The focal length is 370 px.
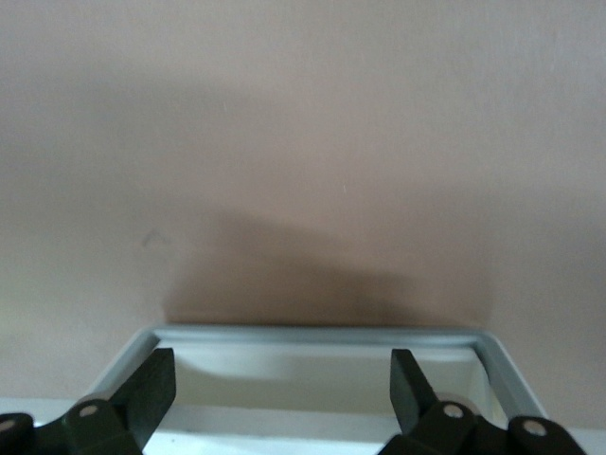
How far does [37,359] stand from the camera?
1.158 ft

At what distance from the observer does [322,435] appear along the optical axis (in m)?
0.212

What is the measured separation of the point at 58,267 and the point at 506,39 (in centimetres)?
36.8

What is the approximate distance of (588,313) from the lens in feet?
0.886

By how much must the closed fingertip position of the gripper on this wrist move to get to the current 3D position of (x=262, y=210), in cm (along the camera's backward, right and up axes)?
(-10.3, -2.1, 7.7)

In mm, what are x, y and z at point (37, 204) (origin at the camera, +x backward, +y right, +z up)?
(-286, -212, 21)

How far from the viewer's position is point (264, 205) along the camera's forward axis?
266mm

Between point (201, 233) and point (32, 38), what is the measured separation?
167 millimetres

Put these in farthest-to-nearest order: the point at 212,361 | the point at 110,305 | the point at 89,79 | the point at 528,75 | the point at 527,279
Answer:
the point at 110,305
the point at 212,361
the point at 527,279
the point at 89,79
the point at 528,75

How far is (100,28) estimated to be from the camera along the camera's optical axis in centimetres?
23.2

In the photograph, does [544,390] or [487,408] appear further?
[544,390]

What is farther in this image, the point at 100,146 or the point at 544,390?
the point at 544,390

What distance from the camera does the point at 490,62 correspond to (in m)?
0.215

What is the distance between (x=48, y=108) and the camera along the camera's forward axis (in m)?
0.256

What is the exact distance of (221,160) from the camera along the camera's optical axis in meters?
0.256

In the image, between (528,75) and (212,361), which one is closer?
(528,75)

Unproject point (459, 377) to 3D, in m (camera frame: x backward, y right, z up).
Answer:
(-0.276, 0.117, -0.111)

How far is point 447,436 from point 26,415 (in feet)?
0.375

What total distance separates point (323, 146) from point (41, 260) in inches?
10.09

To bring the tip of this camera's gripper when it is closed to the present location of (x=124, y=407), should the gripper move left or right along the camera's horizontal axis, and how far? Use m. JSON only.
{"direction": "left", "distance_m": 0.046}

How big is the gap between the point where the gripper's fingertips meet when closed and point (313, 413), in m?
0.078

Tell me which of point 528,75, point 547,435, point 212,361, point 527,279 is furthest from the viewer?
point 212,361

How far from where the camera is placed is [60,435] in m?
0.100

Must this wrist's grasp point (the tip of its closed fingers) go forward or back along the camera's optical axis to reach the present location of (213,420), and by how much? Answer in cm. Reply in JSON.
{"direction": "forward", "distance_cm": 6.1}

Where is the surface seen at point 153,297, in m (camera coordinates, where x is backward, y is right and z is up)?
(-0.308, -0.128, -0.055)

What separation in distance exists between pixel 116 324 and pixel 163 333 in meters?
0.055

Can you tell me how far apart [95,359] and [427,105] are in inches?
14.15
